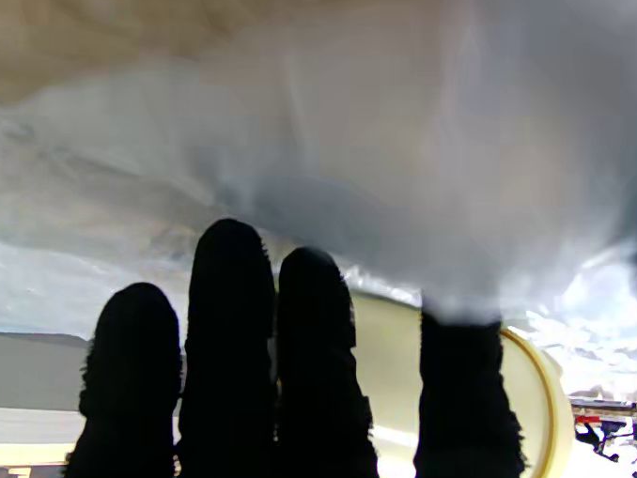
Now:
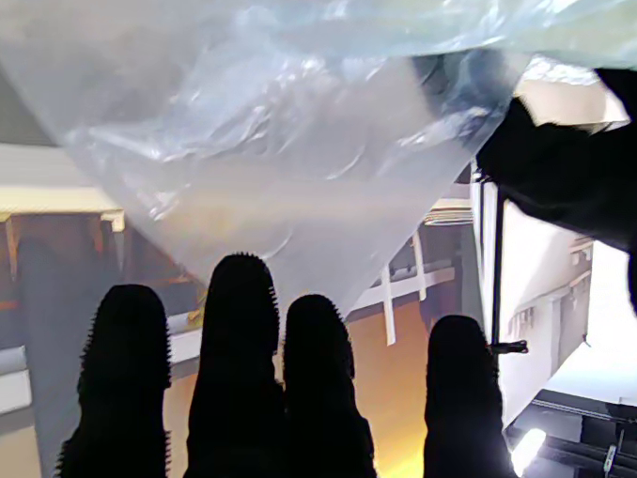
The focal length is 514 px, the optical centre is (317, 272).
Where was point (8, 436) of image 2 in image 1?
out of view
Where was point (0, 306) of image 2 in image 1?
out of view
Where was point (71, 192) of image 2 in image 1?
out of view
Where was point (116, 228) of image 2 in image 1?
out of view
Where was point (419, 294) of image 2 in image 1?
out of view
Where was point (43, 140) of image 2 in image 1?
out of view
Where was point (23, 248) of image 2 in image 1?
out of view
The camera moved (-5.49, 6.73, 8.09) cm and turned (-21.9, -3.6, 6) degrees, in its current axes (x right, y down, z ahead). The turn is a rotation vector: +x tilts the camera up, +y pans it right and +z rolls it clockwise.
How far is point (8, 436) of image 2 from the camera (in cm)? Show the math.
In image 1: out of view, so can't triangulate
Depth by eye ~ 38.3 cm
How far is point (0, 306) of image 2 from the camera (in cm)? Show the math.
In image 1: out of view, so can't triangulate
Depth by eye ~ 38.1 cm
